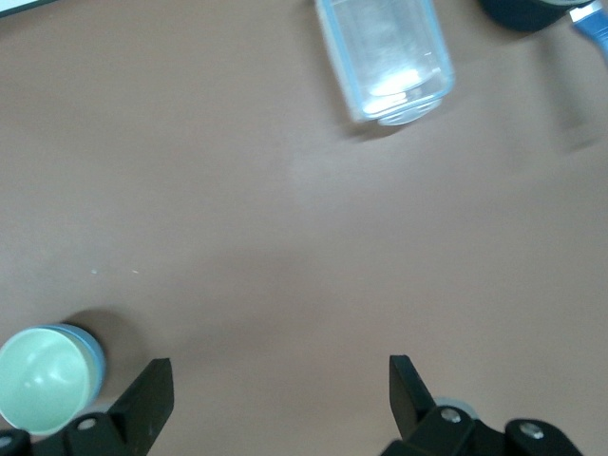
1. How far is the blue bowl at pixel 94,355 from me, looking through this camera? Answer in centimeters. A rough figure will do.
50
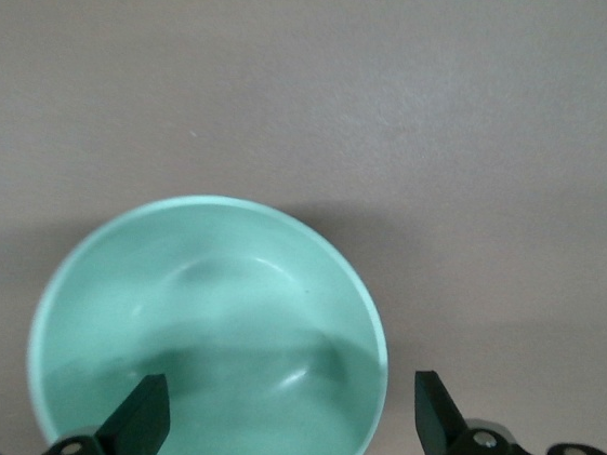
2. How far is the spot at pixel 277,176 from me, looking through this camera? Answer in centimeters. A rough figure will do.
20
